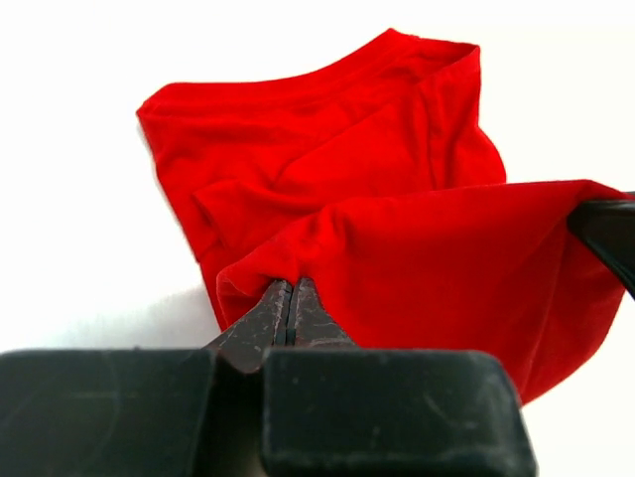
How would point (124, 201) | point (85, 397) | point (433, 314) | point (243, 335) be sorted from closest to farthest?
point (85, 397) → point (243, 335) → point (433, 314) → point (124, 201)

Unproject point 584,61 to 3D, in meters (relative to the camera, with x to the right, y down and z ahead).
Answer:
(0.240, -0.158, 0.337)

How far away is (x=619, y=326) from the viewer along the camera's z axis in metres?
0.303

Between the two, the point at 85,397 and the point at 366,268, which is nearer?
the point at 85,397

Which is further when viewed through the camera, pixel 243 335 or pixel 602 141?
pixel 602 141

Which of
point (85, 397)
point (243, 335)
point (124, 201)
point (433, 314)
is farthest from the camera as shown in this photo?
point (124, 201)

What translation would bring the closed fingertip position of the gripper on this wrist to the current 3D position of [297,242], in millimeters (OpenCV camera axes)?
(0, -16, 9)

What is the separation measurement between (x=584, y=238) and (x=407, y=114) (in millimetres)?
149

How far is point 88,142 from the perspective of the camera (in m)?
0.224

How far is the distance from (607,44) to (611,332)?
254mm

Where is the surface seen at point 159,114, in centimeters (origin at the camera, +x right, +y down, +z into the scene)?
(-8.9, -7.5, 22.9)

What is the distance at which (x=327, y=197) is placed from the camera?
0.244 m

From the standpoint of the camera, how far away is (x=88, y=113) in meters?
0.226

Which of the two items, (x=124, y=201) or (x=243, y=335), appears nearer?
(x=243, y=335)

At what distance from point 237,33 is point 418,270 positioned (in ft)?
0.647

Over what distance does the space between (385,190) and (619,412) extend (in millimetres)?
248

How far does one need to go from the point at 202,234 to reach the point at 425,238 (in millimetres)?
127

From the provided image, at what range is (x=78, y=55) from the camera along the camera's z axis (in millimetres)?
230

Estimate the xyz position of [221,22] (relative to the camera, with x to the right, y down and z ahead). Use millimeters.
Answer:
(-58, -145, 255)

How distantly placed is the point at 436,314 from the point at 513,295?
3.6 cm

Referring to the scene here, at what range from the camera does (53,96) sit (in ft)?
0.731

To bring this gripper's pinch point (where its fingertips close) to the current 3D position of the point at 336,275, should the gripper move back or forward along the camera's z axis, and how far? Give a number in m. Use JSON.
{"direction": "forward", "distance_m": 0.023}

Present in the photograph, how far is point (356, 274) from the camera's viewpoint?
0.579 ft

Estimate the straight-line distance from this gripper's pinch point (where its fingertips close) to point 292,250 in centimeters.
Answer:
1.4

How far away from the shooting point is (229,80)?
0.250 m

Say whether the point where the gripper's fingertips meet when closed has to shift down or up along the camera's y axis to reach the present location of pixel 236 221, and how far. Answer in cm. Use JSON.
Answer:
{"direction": "up", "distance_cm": 2.9}

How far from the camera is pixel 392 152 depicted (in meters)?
0.264
